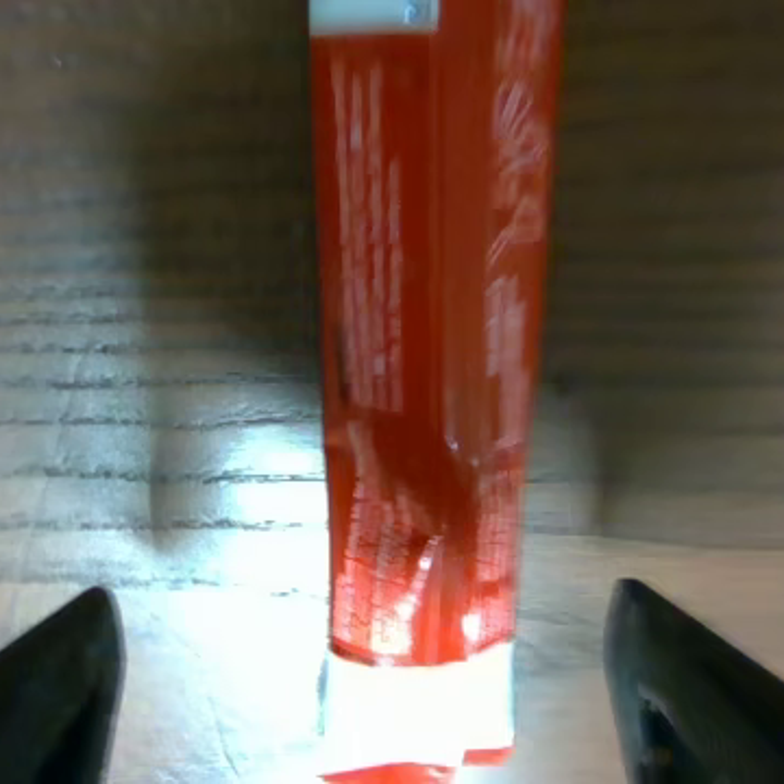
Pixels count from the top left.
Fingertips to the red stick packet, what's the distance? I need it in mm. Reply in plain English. Around 71 mm to the red stick packet.
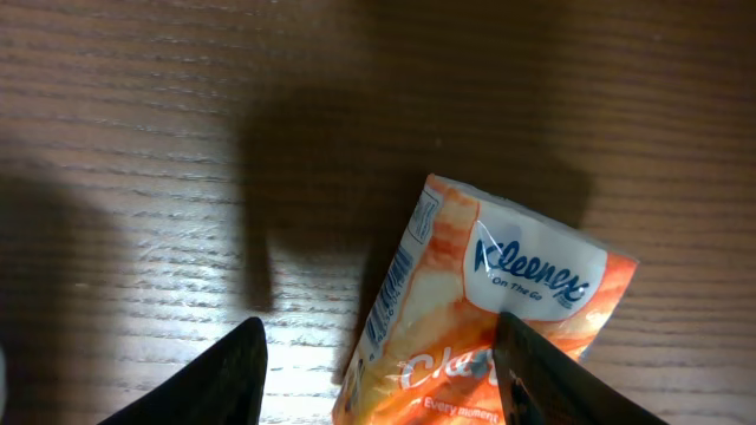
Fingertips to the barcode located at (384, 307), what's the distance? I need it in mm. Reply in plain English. Around 11 mm to the barcode located at (384, 307).
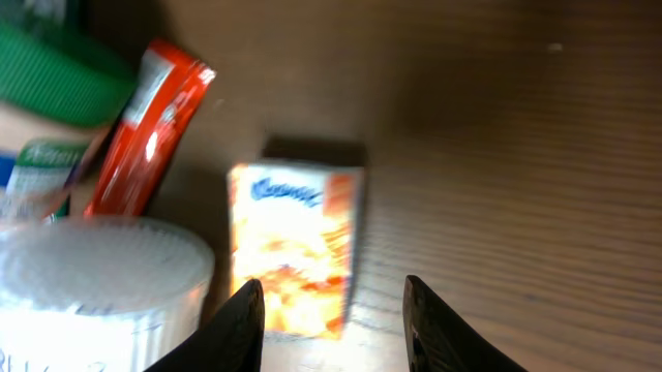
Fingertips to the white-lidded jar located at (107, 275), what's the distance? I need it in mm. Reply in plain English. Around 89 mm to the white-lidded jar located at (107, 275).
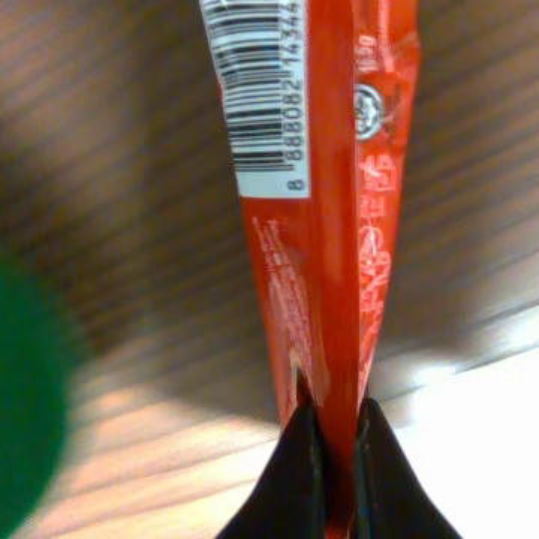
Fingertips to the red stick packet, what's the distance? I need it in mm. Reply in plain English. Around 70 mm to the red stick packet.
